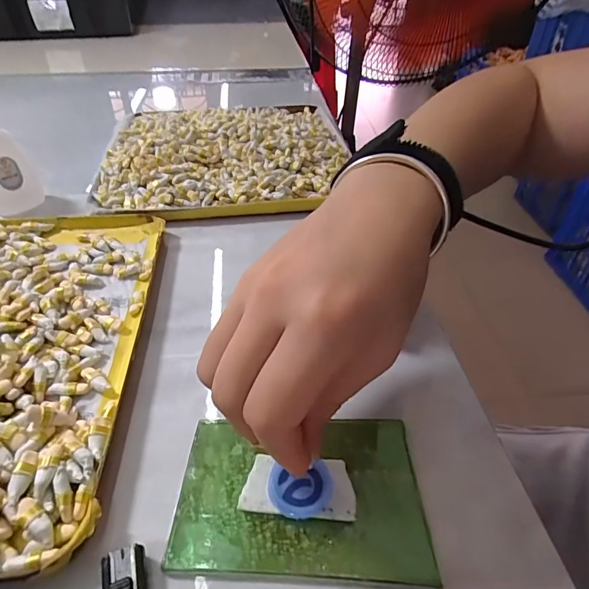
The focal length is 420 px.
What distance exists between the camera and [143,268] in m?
0.29

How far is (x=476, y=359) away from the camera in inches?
46.97

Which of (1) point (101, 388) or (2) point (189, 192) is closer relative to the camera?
(1) point (101, 388)

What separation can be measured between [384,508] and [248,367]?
9.1 cm

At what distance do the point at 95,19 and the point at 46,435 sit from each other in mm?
861

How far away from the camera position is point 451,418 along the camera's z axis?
0.22 m

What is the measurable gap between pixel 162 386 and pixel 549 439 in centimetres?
34.7

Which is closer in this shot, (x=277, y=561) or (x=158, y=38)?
(x=277, y=561)

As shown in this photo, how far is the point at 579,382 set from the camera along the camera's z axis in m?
1.14

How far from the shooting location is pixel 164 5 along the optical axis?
108.3 cm

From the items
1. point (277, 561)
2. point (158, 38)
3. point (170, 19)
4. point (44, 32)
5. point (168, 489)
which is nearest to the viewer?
point (277, 561)

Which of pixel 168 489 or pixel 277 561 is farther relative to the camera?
pixel 168 489

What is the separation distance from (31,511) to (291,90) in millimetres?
640

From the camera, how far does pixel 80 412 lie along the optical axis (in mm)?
208

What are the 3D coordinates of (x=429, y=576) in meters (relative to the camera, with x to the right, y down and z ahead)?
(0.051, 0.108, 0.164)

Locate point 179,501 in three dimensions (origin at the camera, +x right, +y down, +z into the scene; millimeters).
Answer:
(-50, 89, 179)

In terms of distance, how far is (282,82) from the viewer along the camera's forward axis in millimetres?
633

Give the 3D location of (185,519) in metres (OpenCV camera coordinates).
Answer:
(-0.046, 0.093, 0.173)

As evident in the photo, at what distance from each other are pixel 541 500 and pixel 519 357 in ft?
3.13

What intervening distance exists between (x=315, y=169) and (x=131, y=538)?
0.31m

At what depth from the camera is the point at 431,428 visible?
21.6 cm

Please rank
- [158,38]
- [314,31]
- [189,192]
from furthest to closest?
[158,38] > [314,31] > [189,192]

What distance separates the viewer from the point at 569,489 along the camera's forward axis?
326 mm
